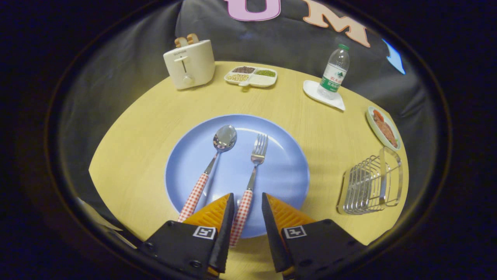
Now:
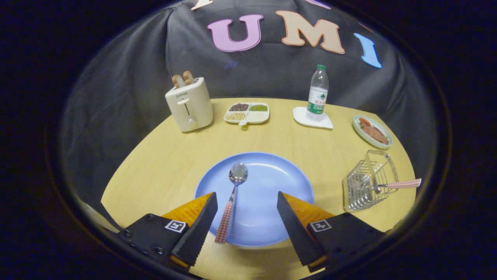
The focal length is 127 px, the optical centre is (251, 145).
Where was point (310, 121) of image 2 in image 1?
[320, 96]
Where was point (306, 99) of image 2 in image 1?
[321, 75]
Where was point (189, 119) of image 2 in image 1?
[184, 77]
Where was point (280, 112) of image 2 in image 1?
[289, 80]
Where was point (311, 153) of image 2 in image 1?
[316, 130]
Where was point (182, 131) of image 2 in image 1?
[177, 89]
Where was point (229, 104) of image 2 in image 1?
[234, 66]
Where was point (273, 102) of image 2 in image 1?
[283, 71]
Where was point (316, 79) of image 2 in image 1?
[336, 56]
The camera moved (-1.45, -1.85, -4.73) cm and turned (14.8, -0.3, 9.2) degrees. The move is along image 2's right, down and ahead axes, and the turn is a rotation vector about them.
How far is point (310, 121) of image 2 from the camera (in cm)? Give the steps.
Match in image 1: (320, 96)
Lens distortion: too large to triangulate
Estimated depth ≈ 41.3 cm
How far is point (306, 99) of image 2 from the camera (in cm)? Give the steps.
Match in image 1: (321, 75)
Lens distortion: too large to triangulate
Estimated depth ≈ 60.9 cm
